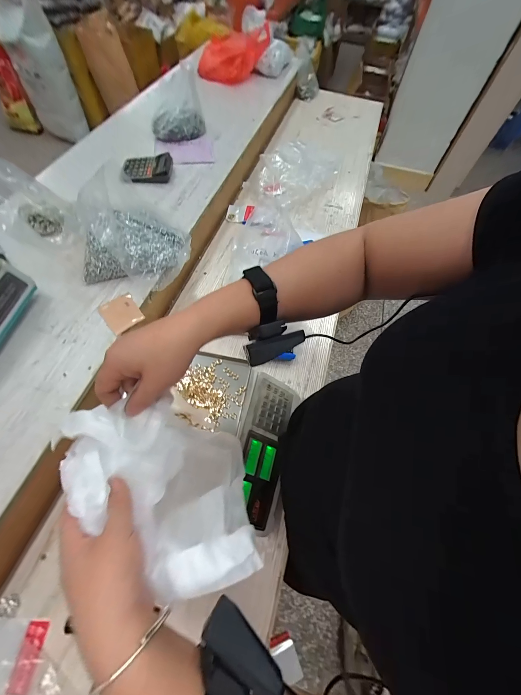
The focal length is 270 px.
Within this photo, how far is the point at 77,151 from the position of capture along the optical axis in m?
1.03

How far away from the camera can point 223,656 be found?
20.5 cm

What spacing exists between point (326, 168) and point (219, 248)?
0.53 metres

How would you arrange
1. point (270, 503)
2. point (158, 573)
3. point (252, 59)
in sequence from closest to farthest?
point (158, 573) < point (270, 503) < point (252, 59)

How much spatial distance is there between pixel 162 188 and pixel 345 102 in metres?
1.06

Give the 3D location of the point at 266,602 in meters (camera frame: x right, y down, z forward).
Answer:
(0.010, 0.413, 0.442)

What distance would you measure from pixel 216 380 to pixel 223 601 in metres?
0.33

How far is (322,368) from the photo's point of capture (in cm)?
66.7

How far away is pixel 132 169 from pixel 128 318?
53.4 cm

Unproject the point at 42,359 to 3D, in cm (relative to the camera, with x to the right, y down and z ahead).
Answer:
(-43.4, 2.5, 54.4)

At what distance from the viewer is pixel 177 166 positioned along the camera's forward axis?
2.879ft

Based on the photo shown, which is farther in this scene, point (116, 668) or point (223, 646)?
point (223, 646)

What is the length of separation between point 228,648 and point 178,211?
2.871ft

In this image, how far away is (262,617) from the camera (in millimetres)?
429

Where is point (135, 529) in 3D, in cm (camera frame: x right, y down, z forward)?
(-11.9, 17.3, 26.1)

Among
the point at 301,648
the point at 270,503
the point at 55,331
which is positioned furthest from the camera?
the point at 301,648

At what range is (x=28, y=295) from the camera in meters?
0.60

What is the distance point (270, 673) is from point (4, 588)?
19.96 inches

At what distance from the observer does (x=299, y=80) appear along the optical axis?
53.10 inches

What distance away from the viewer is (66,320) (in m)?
0.58

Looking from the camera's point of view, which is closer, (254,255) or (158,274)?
(158,274)

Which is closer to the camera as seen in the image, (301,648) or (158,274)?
(158,274)

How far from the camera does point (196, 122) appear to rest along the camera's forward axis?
940 mm
